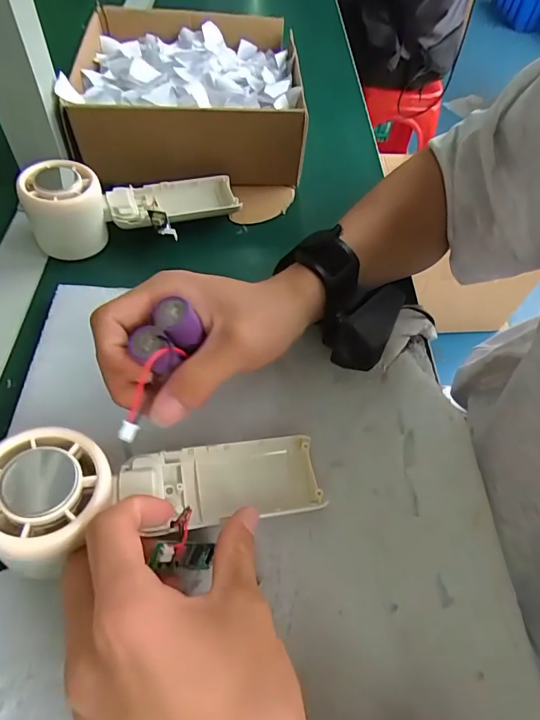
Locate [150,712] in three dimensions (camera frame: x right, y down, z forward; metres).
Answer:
(-0.037, 0.109, 0.136)

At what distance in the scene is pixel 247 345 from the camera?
217 millimetres

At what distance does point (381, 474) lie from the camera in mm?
259

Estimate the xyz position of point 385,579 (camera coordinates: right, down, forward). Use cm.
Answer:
(6.0, 11.5, 23.0)

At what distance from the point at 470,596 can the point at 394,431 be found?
0.095 meters

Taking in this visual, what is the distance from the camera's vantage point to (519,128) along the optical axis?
0.874ft

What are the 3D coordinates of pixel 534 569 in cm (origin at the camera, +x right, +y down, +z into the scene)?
(15.2, 12.0, 25.2)

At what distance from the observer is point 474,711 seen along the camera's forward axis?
0.661 feet

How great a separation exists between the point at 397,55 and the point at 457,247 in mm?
1008

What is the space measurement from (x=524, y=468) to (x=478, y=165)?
203 mm

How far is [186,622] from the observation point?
15.1 cm

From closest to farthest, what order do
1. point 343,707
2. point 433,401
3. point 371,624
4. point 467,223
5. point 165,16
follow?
point 343,707 → point 371,624 → point 433,401 → point 467,223 → point 165,16

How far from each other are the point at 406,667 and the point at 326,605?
1.74 inches

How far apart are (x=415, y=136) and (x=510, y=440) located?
1.471m

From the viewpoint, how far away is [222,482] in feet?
0.794

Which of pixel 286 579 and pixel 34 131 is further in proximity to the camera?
pixel 34 131

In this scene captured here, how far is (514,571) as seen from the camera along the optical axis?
0.861 feet

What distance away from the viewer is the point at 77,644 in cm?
15.4

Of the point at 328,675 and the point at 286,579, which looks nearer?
the point at 328,675

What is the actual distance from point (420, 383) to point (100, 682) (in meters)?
0.241

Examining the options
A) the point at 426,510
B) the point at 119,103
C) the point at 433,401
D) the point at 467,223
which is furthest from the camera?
the point at 119,103

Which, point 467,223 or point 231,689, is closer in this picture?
point 231,689

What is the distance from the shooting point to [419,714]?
0.653ft
